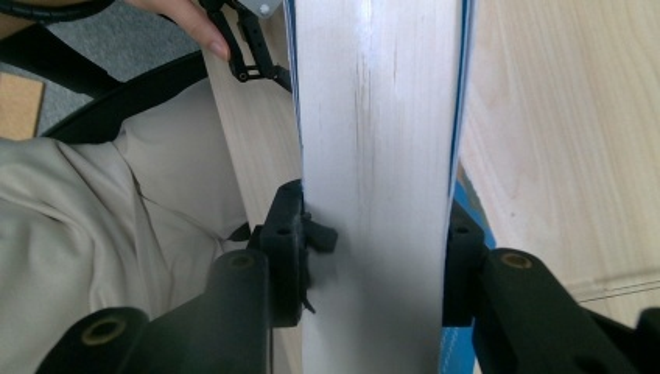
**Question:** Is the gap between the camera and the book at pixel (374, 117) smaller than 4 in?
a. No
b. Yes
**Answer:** b

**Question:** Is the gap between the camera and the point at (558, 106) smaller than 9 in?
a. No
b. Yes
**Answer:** a

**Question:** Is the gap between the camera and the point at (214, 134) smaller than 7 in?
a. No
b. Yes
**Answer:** a

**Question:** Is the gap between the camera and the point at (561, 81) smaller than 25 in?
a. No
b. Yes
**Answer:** b

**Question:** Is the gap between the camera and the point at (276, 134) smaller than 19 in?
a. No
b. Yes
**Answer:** b

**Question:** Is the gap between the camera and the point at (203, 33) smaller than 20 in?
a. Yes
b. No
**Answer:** a

